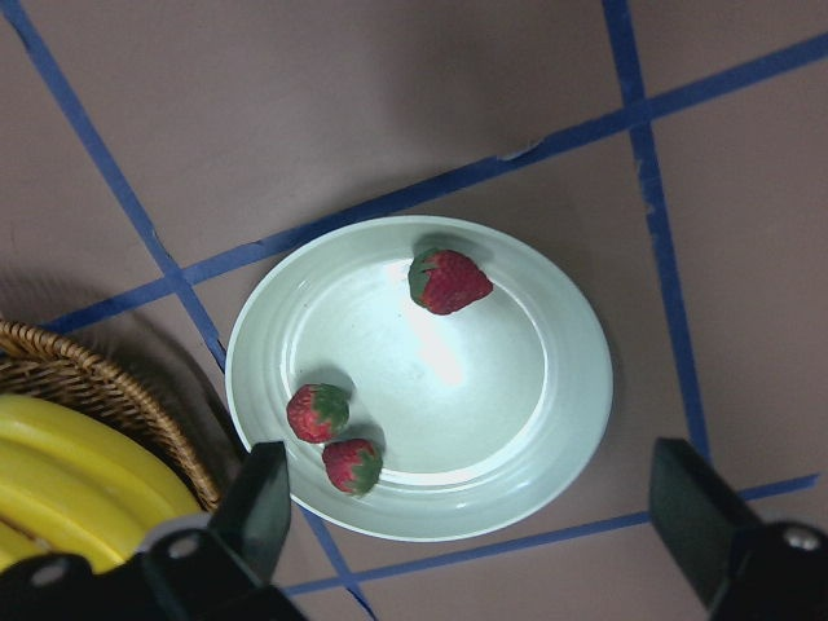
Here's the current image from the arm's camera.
[INFO] measured fingertip distance to the plate at (x=506, y=387): 16.9 cm
